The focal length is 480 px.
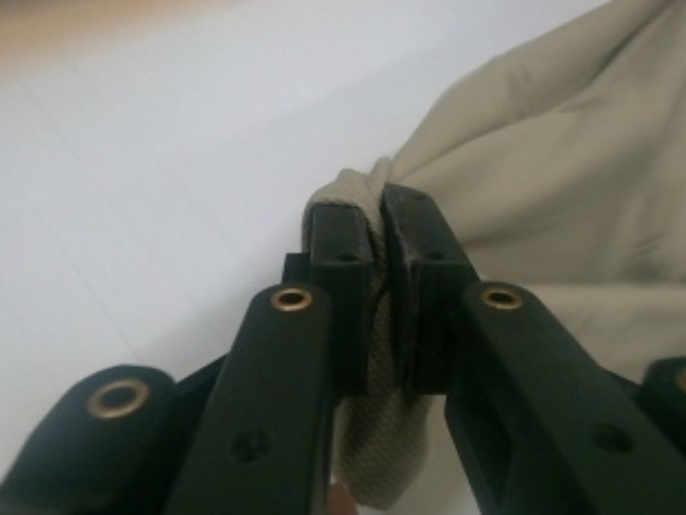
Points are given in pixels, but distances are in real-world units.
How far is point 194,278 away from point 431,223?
14.4 centimetres

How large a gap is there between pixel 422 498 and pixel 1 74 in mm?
313

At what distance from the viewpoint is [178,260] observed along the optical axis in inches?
8.64

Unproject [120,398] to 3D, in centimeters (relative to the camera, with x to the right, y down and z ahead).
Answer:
(-2.8, 1.8, 6.1)

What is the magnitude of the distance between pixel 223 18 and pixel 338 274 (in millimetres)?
302

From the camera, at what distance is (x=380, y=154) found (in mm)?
269

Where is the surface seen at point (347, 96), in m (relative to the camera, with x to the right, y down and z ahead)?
(0.003, -0.098, 0.293)

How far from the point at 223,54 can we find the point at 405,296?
269 mm

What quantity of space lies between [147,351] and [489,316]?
162 mm

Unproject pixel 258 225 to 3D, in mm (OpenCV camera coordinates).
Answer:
(-41, -16, 235)

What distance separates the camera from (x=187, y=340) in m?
0.199

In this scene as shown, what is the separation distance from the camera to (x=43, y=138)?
25.2cm

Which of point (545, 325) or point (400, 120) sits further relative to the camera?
point (400, 120)

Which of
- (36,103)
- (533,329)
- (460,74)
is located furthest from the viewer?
(460,74)

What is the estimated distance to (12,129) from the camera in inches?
9.95

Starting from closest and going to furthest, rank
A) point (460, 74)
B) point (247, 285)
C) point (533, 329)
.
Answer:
point (533, 329)
point (247, 285)
point (460, 74)

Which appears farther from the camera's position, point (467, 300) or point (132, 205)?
point (132, 205)

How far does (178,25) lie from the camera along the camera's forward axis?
12.44 inches

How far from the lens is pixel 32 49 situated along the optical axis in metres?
0.290

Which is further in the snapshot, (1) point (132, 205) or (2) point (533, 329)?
(1) point (132, 205)

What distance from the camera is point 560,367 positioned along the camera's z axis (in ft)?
0.204

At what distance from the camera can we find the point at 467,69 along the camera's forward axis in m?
0.320

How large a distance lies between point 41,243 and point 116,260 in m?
0.036
